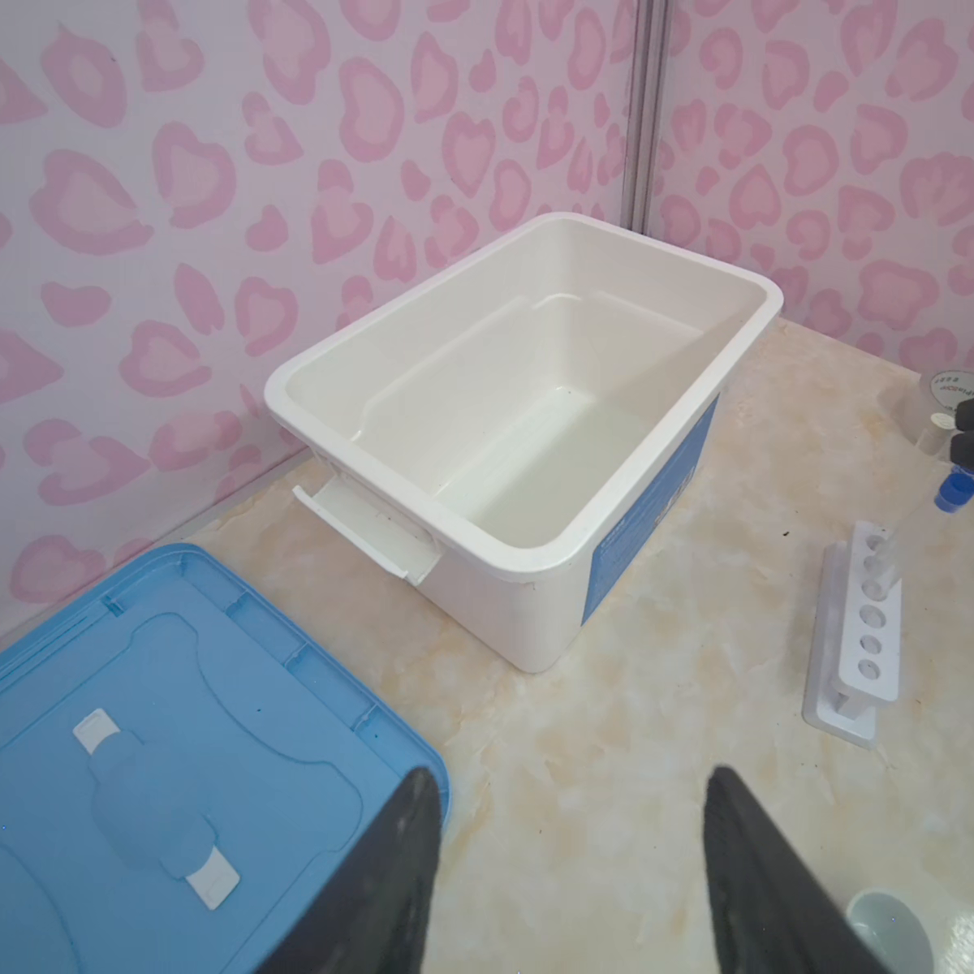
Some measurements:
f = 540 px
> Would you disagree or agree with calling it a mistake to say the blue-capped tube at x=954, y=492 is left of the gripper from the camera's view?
Agree.
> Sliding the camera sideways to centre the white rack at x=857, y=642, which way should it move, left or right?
Right.
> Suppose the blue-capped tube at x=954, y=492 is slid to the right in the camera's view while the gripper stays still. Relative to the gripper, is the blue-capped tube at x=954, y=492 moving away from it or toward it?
Away from it.
